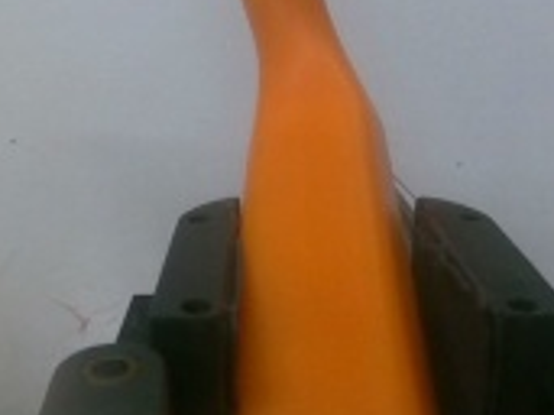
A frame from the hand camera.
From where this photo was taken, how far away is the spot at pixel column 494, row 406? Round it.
3 in
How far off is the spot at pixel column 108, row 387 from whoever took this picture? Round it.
3 in
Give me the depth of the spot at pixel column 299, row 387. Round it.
3 in
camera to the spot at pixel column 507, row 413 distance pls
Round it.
3 in
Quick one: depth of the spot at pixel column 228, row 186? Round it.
8 in
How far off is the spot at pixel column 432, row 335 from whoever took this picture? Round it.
4 in
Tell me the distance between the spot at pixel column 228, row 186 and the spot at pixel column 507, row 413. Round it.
5 in
